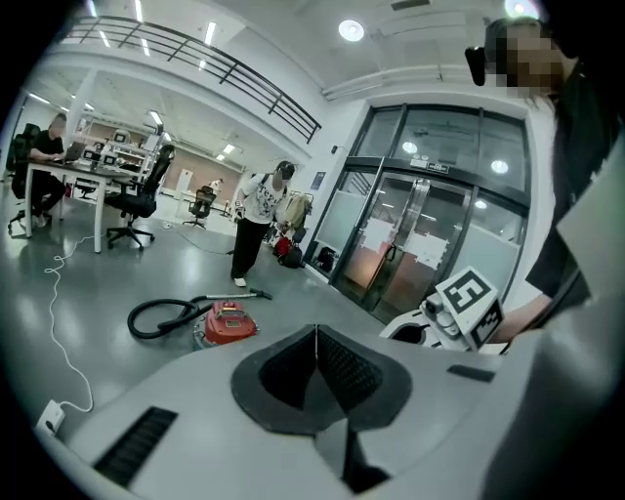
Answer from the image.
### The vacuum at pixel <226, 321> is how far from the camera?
0.56 m

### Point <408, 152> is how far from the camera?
2.42 m

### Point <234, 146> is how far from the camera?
3.80 m

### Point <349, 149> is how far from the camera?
3.11 m

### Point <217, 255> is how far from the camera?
2.04 m

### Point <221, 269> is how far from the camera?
1.75 m

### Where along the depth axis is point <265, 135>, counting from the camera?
2.75 m

